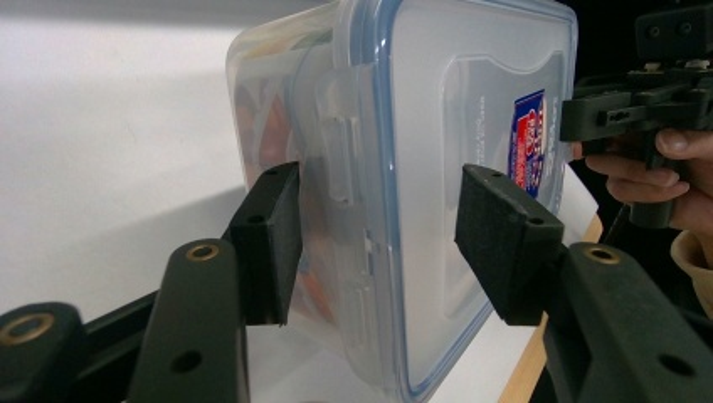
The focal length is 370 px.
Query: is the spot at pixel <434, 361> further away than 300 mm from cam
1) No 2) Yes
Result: 1
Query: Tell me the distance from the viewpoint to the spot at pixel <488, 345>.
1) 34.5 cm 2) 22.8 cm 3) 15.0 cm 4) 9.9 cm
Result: 2
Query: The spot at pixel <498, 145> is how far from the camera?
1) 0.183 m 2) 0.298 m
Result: 1
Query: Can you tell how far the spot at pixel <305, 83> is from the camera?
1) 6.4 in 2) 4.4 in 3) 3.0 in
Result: 2
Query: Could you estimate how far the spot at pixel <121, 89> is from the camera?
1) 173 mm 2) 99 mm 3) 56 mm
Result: 1
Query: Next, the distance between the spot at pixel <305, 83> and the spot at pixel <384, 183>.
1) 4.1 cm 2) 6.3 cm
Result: 1
